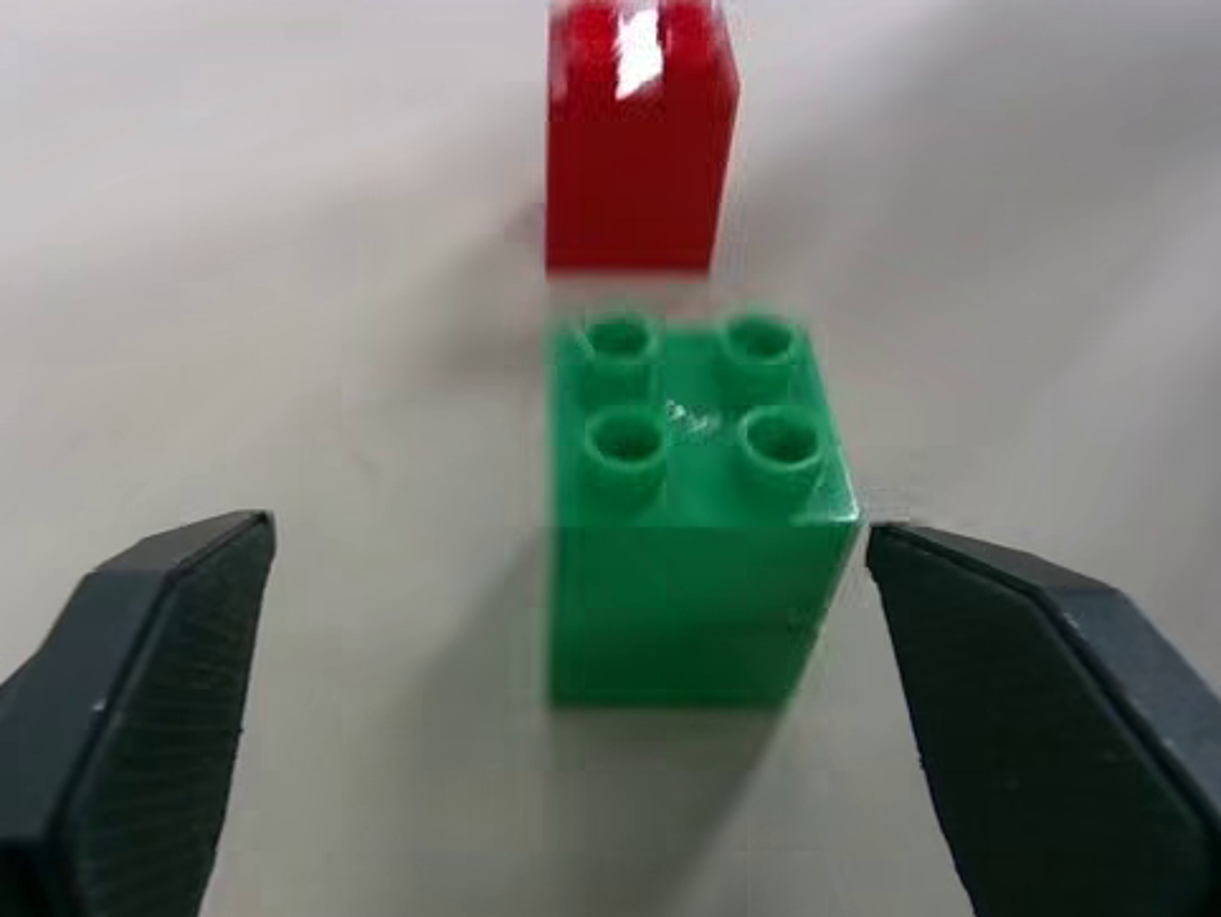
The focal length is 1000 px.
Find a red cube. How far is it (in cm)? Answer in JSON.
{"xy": [637, 132], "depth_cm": 18.5}
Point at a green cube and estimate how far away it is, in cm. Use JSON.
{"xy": [695, 500], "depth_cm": 11.2}
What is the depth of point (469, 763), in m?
0.126
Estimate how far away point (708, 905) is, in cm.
11.3
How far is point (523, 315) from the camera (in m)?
0.197
